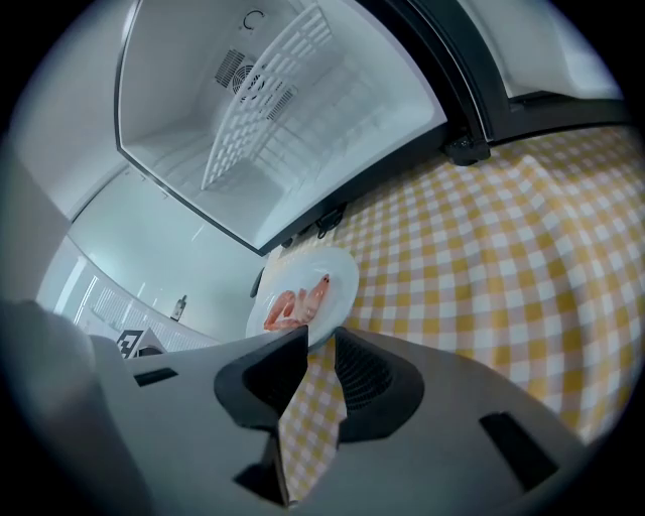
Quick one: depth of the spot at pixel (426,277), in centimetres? 9.9 cm
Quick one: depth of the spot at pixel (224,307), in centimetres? 113.3 cm
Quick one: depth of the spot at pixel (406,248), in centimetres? 12.5 cm
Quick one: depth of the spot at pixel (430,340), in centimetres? 7.6 cm
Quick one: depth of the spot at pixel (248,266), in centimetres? 142.4 cm
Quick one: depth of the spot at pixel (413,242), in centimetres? 12.2 cm
